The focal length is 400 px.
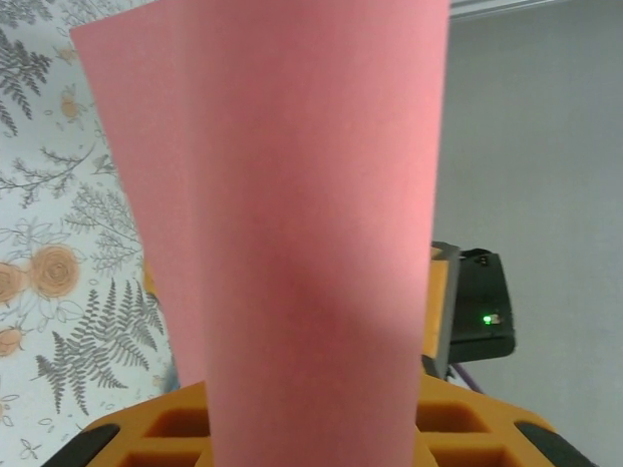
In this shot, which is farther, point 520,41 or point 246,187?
point 520,41

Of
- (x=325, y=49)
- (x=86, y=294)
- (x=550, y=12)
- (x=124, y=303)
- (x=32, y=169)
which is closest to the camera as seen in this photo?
(x=325, y=49)

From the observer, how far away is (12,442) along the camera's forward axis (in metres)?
0.26

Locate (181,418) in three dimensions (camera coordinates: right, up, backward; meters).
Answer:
(-0.024, -0.034, -0.071)

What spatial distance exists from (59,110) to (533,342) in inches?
29.15

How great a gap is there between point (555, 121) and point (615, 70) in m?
0.11

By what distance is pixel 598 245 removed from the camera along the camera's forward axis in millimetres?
632

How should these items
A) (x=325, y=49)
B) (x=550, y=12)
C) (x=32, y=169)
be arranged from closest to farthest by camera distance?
(x=325, y=49) → (x=32, y=169) → (x=550, y=12)

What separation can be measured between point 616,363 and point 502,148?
391 mm

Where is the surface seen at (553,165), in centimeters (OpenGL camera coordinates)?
(39.9, 11.2, -65.1)

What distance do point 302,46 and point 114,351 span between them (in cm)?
37.1

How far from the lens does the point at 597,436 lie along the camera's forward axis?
649 mm

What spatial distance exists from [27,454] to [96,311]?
0.350 ft

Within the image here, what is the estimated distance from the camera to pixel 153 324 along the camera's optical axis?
1.290 ft

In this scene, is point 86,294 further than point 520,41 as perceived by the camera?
No

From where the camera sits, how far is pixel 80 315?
1.023ft

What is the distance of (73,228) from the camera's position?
310 millimetres

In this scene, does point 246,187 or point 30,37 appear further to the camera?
point 30,37

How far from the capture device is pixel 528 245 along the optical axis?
66.8 centimetres

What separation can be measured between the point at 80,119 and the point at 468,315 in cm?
33.2

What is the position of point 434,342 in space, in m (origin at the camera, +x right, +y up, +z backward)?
(0.042, -0.037, -0.136)

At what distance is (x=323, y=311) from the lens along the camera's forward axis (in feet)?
0.15

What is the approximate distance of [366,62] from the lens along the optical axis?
4.0 centimetres
